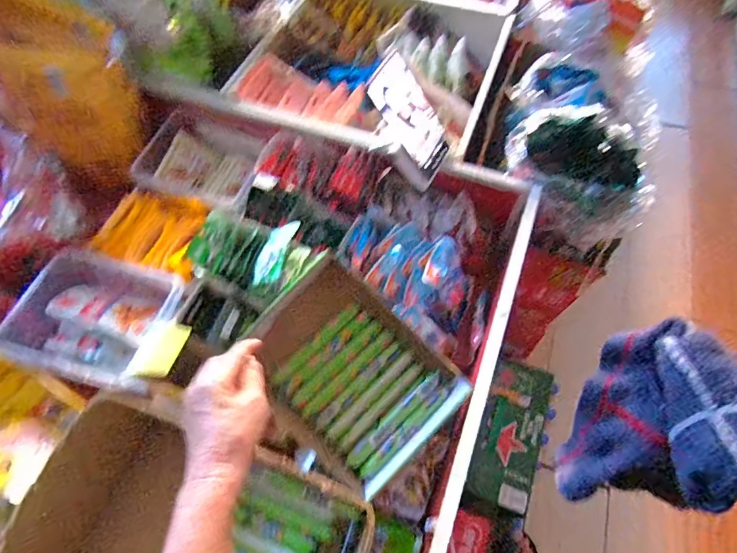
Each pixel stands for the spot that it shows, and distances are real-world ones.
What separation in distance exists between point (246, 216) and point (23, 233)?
30.3 centimetres

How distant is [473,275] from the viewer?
69.9 cm

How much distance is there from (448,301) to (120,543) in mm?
476

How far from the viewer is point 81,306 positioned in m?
0.647

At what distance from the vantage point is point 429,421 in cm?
55.1

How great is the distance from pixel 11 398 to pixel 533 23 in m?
1.116

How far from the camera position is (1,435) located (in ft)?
1.711

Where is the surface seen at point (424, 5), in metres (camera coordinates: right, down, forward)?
(0.116, -0.563, 0.934)

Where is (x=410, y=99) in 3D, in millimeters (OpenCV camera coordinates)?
(59, -248, 632)

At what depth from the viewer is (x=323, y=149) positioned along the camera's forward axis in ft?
2.423

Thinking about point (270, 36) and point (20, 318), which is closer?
point (20, 318)

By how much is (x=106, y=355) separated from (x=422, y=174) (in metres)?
0.538

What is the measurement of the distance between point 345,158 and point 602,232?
1.362 feet

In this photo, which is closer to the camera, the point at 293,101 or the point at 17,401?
the point at 17,401

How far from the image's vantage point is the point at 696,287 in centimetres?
168.1

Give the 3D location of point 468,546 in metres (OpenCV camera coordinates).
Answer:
(0.171, 0.463, 0.773)

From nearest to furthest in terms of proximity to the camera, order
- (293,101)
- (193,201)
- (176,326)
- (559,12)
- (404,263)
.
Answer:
(176,326)
(404,263)
(193,201)
(293,101)
(559,12)

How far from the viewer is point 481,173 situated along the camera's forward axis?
0.689 meters

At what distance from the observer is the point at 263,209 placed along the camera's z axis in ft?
2.253

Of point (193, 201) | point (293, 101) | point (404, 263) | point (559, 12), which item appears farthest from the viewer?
point (559, 12)

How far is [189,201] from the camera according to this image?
721 mm

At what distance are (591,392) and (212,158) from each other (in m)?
0.723

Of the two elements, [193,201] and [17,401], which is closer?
[17,401]
